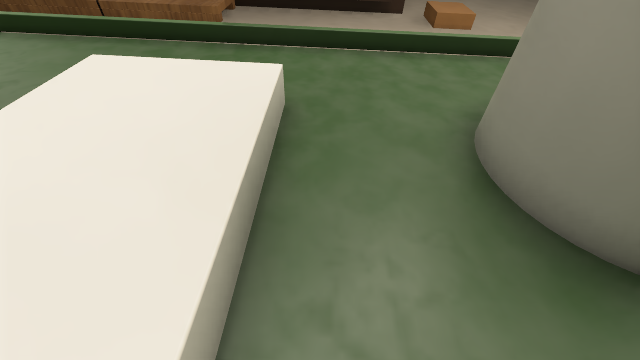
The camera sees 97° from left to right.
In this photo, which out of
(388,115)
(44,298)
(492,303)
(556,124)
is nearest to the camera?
(44,298)

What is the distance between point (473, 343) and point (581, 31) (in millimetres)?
205

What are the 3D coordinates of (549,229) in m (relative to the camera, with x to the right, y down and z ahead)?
(0.184, 0.040, 0.229)

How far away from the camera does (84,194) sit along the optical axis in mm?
174

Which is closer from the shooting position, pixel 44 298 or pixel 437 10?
pixel 44 298

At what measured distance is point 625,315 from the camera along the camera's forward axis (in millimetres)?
182

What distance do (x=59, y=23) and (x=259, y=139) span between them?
539 millimetres

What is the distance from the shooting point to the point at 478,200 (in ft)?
0.820

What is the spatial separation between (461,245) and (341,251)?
0.091m

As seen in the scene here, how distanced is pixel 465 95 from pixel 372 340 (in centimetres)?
35.0

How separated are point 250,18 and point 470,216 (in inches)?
154.63

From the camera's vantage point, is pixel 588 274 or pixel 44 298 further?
pixel 588 274

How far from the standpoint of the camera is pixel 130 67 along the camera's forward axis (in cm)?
30.6

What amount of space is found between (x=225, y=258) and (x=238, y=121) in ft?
0.393

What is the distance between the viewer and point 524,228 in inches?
9.03

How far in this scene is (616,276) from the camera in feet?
0.660

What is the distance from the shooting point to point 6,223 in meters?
0.157

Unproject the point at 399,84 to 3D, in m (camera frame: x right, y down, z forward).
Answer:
(0.114, -0.136, 0.410)

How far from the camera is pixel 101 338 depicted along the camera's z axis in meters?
0.118

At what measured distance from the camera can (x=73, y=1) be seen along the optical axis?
3.239m

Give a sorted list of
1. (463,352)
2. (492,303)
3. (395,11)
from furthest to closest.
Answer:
1. (395,11)
2. (492,303)
3. (463,352)

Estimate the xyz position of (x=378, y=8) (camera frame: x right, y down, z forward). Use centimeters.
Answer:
(78.0, -228.5, 382.4)

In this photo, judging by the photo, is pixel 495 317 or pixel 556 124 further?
pixel 556 124
